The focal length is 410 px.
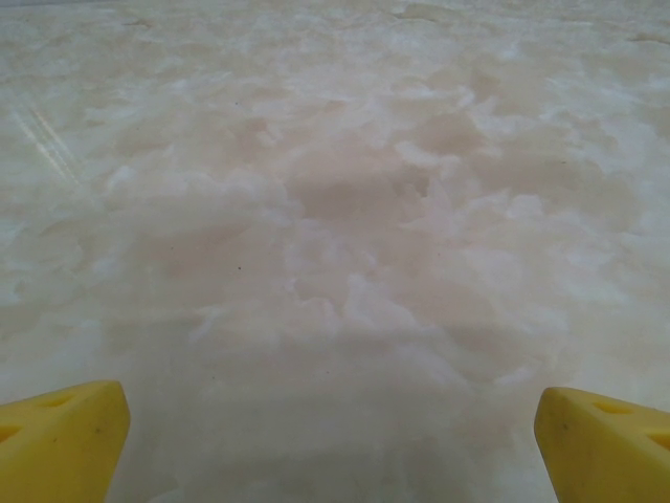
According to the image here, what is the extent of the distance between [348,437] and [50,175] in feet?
0.674

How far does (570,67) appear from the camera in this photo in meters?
0.261

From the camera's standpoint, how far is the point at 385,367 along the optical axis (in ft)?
0.499

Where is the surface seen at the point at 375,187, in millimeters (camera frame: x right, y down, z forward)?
(24, -34, 206)

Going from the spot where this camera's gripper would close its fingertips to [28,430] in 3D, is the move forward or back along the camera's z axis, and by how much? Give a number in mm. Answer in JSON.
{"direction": "back", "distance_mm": 24}

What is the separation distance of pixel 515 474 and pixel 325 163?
0.521 feet

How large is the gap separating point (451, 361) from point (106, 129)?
0.229 metres

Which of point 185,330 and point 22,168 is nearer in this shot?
point 185,330

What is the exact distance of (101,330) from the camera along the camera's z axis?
165mm

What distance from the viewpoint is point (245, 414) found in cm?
14.4

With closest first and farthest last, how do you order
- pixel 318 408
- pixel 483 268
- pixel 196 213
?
pixel 318 408 < pixel 483 268 < pixel 196 213

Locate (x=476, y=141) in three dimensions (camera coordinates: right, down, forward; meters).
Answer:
(0.081, -0.061, 0.223)

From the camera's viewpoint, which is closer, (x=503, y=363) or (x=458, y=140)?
(x=503, y=363)

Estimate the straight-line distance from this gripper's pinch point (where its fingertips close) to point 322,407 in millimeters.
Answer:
54

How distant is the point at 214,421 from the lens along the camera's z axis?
14.3cm

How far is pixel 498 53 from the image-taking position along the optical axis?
27.4 cm

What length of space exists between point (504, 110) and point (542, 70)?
5.3 cm

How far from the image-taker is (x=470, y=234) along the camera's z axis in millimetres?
186

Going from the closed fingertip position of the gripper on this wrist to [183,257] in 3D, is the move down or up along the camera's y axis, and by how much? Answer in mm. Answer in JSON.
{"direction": "up", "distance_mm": 33}

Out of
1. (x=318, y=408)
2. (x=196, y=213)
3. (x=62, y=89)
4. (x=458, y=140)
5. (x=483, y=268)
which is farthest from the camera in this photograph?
(x=62, y=89)

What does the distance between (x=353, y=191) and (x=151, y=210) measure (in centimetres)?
10.0

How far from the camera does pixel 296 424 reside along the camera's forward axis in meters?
0.141

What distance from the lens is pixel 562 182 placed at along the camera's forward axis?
0.203 meters

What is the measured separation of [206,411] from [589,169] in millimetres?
212

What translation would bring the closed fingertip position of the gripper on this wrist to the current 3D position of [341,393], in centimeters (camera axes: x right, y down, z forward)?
(0.4, 1.5, 5.3)

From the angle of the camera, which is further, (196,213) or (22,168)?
(22,168)

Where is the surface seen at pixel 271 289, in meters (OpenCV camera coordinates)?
(-0.024, 0.015, 0.173)
